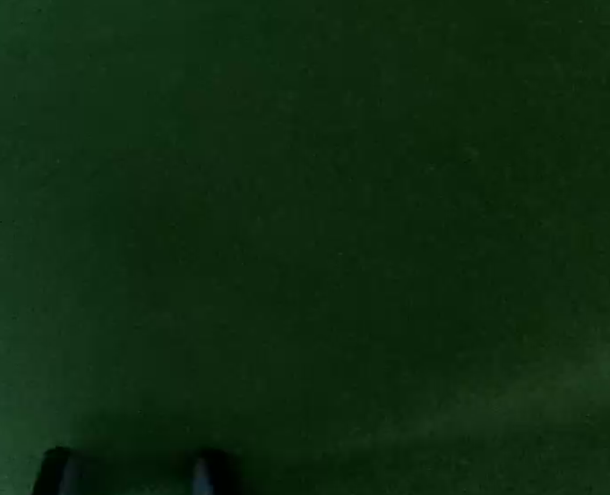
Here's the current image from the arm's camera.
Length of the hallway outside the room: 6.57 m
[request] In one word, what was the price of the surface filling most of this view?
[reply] Unknown
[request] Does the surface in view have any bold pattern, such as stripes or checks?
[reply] No, it looks plain, with only faint specks and soft changes in brightness.
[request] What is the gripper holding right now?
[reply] Nothing that can be seen
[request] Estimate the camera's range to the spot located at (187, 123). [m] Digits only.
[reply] 0.092
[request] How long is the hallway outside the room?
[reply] The hallway outside the room is 6.57 m long.
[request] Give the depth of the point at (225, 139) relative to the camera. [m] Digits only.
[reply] 0.093
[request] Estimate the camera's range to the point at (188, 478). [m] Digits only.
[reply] 0.097
